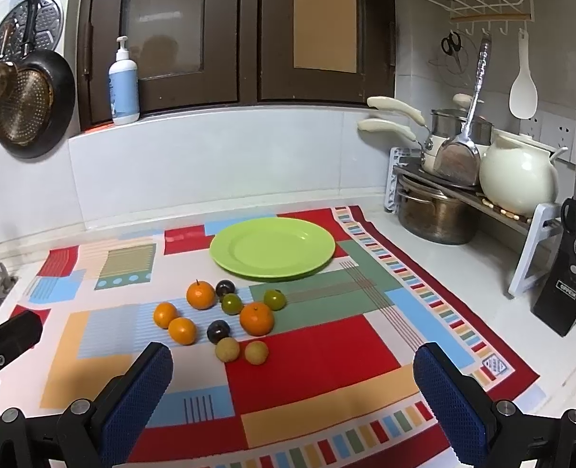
Prompt: Estimate how far from the lens the point at <533, 331> is. In cm, please.
Response: 30.8 cm

Prompt: Estimate how far from the lens the point at <456, 230> is. In cm, please.
Response: 53.9 cm

Prompt: Estimate how far from the lens the point at <410, 286> is. In cm, please.
Response: 42.9 cm

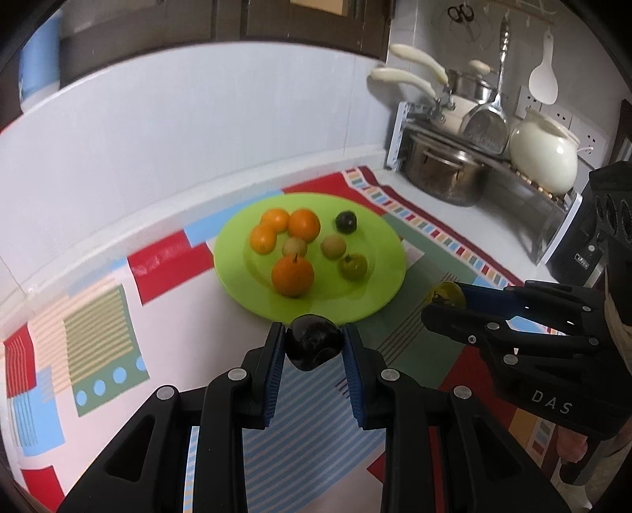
Prompt: Estimate how far from the lens the point at <116, 216> is. In cm, please.
Response: 22.0 cm

Prompt: Estimate how far from the lens the point at <466, 395> is. In cm, please.
Response: 6.2 cm

Prompt: Estimate how far from the lens the point at <487, 122> is. In cm, please.
Response: 28.9 cm

